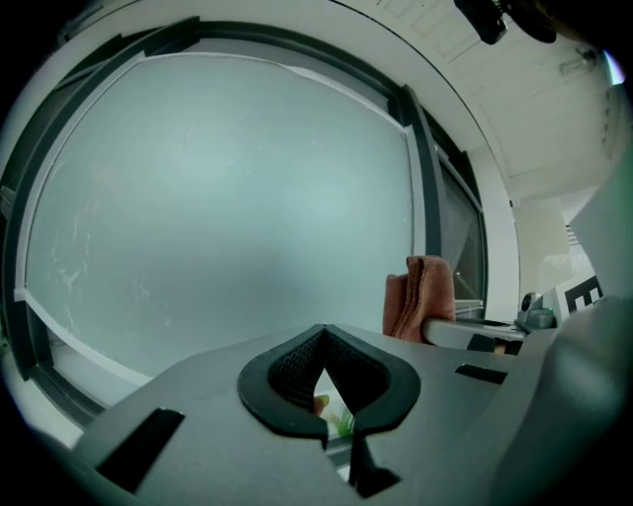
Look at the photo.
Operator: Depth to point column 342, row 335, please. [mm]
Robot: 90
Operator: Depth to point column 400, row 197, please. [mm]
Robot: 534
Operator: Depth to point column 396, row 122, please. [mm]
Robot: 607
Operator: Depth to point column 417, row 152, please. [mm]
Robot: 562
Operator: Depth to point column 269, row 358, please. [mm]
Robot: 63
Operator: Depth to point column 276, row 124, please. [mm]
Robot: 362
Operator: Along the viewing direction, how far away is point column 273, row 203, in mm?
Robot: 346
